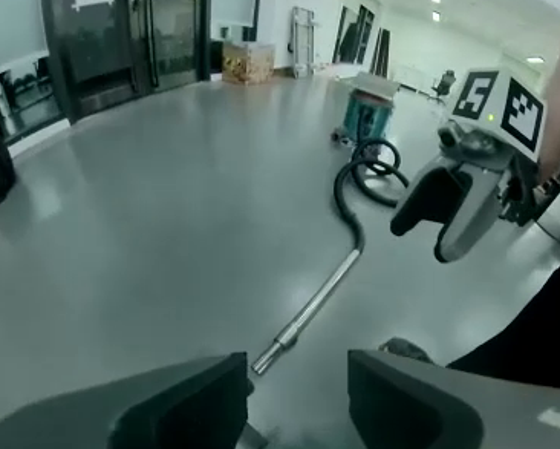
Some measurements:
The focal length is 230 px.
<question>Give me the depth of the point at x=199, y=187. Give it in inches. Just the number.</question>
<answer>41.9</answer>
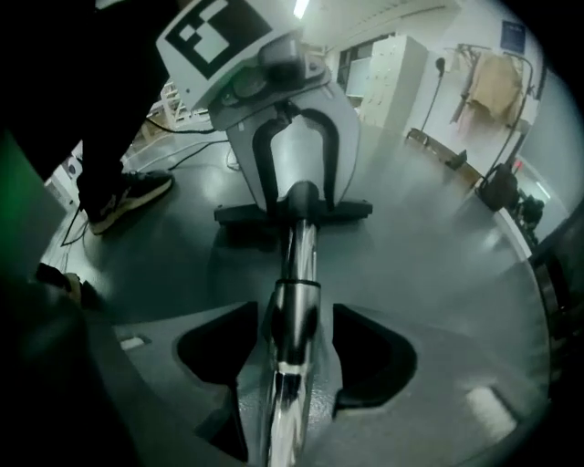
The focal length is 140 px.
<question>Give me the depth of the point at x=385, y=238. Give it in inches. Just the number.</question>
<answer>9.5</answer>
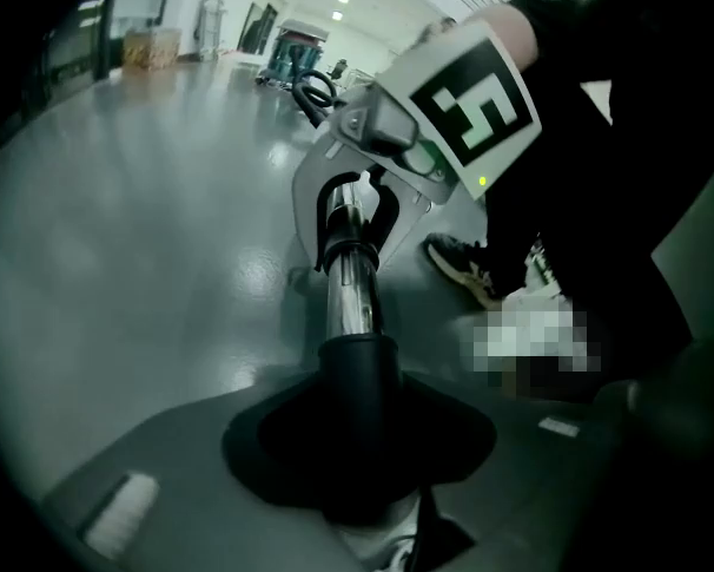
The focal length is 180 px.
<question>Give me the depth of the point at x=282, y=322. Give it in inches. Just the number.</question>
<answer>7.8</answer>
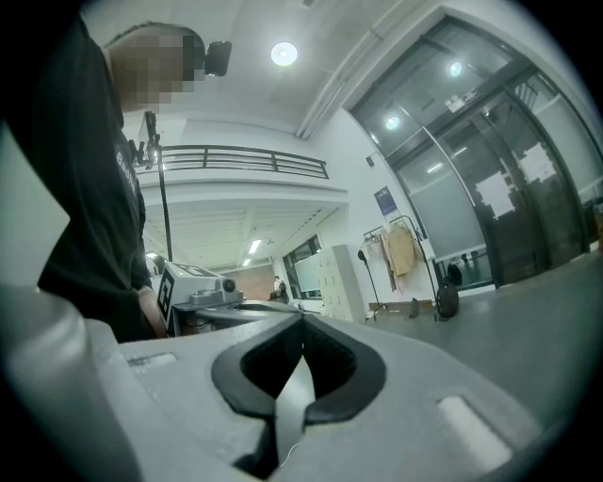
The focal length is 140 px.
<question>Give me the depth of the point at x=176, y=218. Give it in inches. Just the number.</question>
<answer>87.3</answer>
